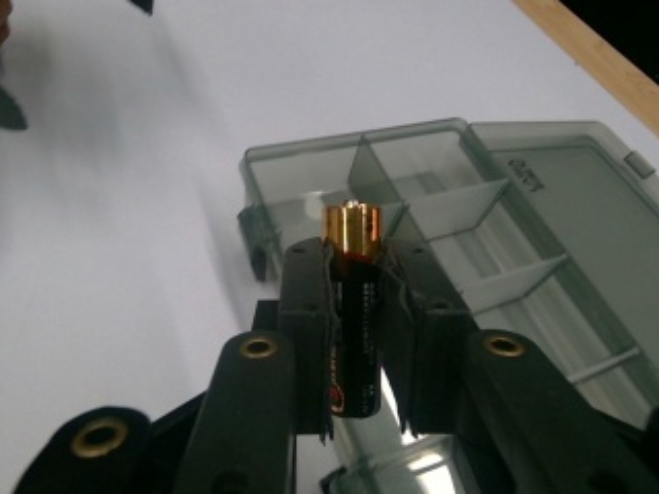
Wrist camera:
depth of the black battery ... 3.8 inches.
